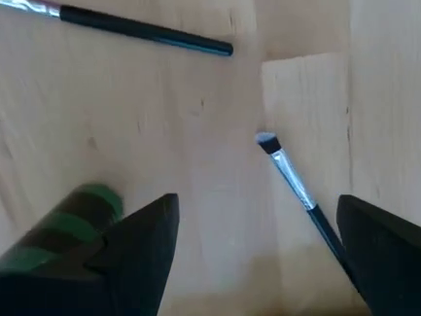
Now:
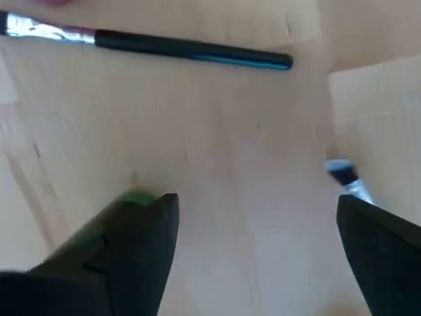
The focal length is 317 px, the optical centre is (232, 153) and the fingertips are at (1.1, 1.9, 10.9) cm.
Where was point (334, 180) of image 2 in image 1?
[262, 149]
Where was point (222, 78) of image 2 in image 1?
[175, 59]
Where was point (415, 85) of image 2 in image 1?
[327, 76]
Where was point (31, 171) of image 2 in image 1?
out of view
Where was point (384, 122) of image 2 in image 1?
[302, 104]
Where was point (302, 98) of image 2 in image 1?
[240, 81]
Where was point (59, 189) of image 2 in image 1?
[15, 150]
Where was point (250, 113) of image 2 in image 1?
[197, 90]
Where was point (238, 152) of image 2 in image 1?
[185, 123]
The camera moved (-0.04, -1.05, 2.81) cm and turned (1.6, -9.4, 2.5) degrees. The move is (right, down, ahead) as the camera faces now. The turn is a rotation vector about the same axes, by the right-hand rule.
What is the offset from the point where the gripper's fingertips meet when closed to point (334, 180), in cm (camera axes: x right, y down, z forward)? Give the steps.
Match in image 1: (262, 149)
Lens distortion: small
Without the rotation = (262, 149) rotated by (-1.6, 9.4, -2.5) degrees = (316, 155)
Shift in y = 155 - 180 = -25 px
Pixels from centre = 155 - 153 = 2 px
Depth = (focal length * move down - pixels from centre * move ahead) / shift = (317 * (-1.05) - 2 * 2.81) / (-25) = (-332.85 - 5.62) / (-25) = -338.47 / (-25) = 13.5 cm
Right of the camera = (x - centre x) * depth / focal length = (334 - 232) * 13.5 / 317 = 4.3 cm
Down from the camera = (y - centre y) * depth / focal length = (180 - 153) * 13.5 / 317 = 1.1 cm
From the fingertips = (right, down, depth) - fingertips = (4.3, 1.1, 13.5) - (1.1, 1.9, 10.9) = (3.2, -0.8, 2.6) cm
Would closing now pinch that exact spot? no
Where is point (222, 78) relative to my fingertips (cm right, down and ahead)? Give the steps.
Match in image 1: (175, 59)
Lens distortion: small
Without the rotation = (175, 59) rotated by (-1.6, 9.4, -2.5) degrees = (224, 71)
Shift in y = 71 - 78 = -7 px, too small to triangulate
Depth ≈ 13.6 cm
Right of the camera = (x - centre x) * depth / focal length = (222 - 232) * 13.6 / 317 = -0.4 cm
Down from the camera = (y - centre y) * depth / focal length = (78 - 153) * 13.6 / 317 = -3.2 cm
From the fingertips = (right, down, depth) - fingertips = (-0.4, -3.2, 13.6) - (1.1, 1.9, 10.9) = (-1.5, -5.1, 2.7) cm
Would closing now pinch that exact spot? no
